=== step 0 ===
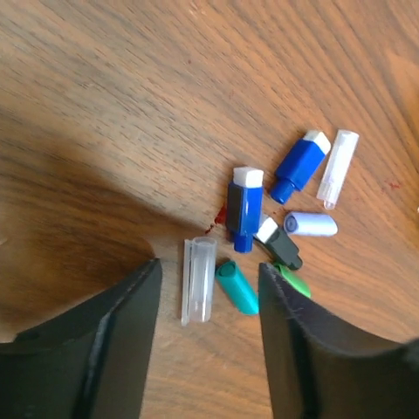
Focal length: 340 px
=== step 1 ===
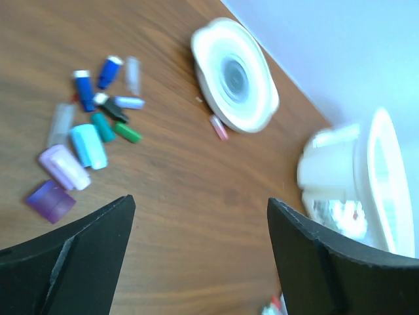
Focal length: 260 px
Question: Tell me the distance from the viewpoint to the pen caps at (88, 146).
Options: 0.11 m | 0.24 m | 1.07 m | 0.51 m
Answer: 0.24 m

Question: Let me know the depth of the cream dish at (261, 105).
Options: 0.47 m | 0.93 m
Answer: 0.47 m

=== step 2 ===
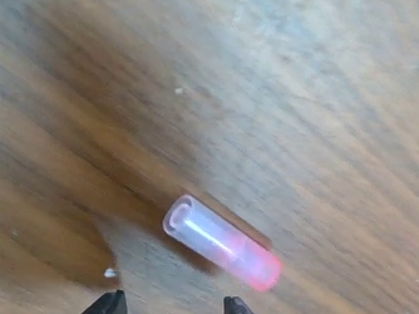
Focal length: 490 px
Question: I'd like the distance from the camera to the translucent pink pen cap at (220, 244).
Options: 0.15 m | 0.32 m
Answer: 0.15 m

